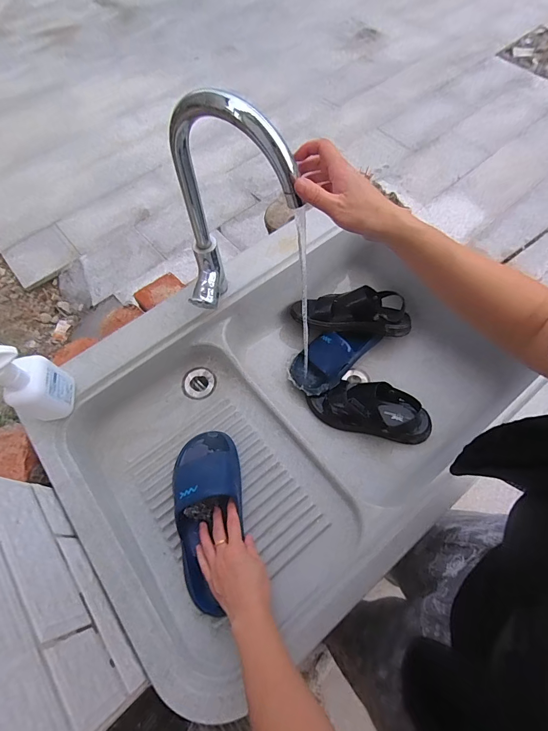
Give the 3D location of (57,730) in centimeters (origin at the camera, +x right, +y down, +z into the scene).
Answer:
(-17.2, 29.0, 28.4)

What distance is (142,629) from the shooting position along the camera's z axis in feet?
1.443

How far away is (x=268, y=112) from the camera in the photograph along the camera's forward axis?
2.012 metres

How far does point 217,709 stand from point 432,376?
2.141 feet

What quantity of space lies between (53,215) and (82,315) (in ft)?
1.979

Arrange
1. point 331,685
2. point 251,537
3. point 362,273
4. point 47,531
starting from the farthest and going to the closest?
1. point 331,685
2. point 362,273
3. point 251,537
4. point 47,531

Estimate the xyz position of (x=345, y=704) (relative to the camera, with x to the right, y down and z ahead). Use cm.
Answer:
(18.7, 88.6, 93.4)

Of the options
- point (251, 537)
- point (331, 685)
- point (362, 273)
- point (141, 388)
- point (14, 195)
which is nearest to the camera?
point (251, 537)

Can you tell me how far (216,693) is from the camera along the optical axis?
1.366 ft

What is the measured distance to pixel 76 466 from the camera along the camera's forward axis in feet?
1.773

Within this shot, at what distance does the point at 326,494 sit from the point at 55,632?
0.362 metres

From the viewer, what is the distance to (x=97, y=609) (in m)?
0.430

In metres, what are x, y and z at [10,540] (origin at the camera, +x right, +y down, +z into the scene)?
(-0.277, 0.183, 0.374)

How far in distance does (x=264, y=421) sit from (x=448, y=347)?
0.450 m

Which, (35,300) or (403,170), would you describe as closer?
(35,300)

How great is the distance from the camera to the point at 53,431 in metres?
0.557

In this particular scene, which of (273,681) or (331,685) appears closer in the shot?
(273,681)

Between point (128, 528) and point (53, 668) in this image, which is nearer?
point (53, 668)

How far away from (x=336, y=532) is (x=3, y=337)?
5.033 feet

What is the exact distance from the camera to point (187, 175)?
0.448 meters

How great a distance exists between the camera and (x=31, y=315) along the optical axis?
4.917ft

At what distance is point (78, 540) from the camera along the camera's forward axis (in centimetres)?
49.1

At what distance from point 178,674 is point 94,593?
0.459 feet
